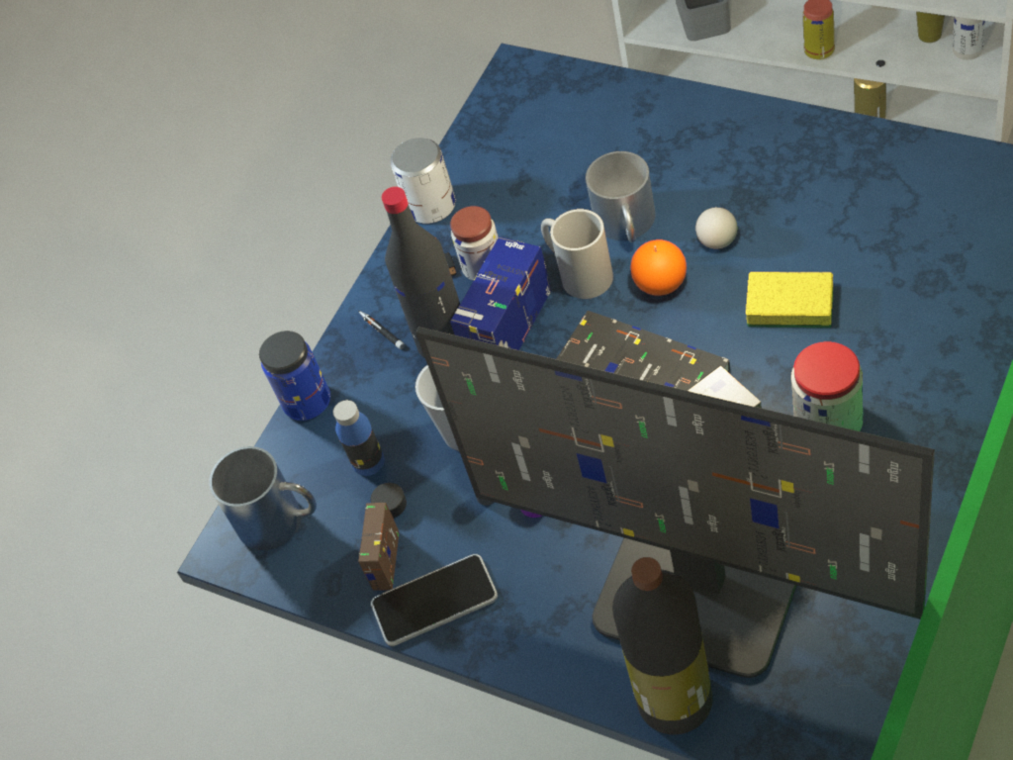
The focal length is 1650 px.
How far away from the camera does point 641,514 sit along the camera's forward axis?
1.854 metres

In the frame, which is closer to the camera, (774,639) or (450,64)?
(774,639)

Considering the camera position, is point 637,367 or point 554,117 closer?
point 637,367

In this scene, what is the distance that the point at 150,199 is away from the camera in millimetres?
3749

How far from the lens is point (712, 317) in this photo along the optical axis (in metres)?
2.216

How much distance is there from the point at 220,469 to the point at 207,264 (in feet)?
5.197

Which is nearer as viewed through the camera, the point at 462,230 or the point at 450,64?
the point at 462,230

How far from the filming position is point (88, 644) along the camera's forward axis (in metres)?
3.093

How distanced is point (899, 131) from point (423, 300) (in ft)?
2.437

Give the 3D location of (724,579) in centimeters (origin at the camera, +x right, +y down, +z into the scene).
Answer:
(26.2, 23.9, 197.4)

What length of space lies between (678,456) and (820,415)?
35.5 centimetres

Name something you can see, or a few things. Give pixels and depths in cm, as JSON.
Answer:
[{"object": "bottle", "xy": [417, 269], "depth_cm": 209.8}]

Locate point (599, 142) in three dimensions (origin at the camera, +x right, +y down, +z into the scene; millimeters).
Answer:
(138, -351, 2436)

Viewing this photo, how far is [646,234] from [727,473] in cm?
68.7

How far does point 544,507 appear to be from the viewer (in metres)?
1.937

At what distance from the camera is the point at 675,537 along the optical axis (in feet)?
6.131

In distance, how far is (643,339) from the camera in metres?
2.186

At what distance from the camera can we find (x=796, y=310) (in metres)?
2.160
